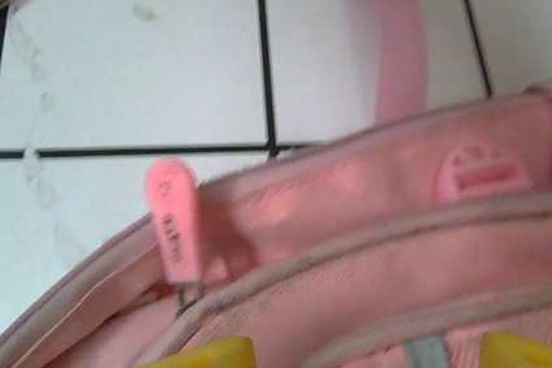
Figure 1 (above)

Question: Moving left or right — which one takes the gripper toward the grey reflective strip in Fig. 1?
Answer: right

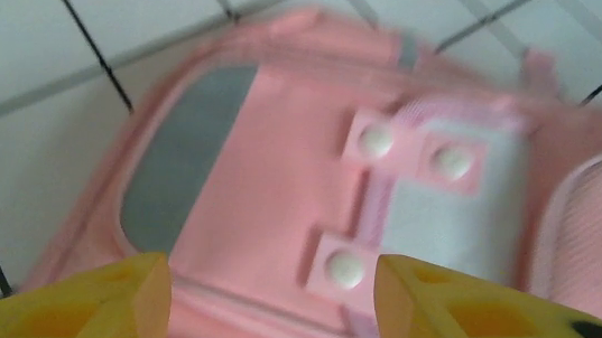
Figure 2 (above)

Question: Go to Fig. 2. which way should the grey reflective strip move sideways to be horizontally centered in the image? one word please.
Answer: right

